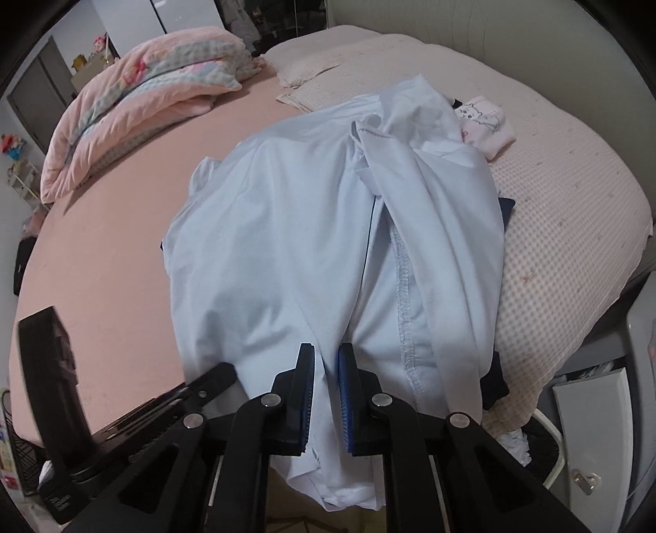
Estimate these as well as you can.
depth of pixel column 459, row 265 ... 13.0 cm.
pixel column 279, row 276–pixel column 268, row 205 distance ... 5.6 cm.
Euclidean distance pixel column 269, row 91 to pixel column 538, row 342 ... 74.9 cm.
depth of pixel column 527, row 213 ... 15.7 cm.
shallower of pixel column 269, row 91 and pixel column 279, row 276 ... Pixel column 279, row 276.
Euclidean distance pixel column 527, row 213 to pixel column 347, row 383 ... 19.9 cm.
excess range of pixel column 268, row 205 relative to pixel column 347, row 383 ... 8.6 cm.
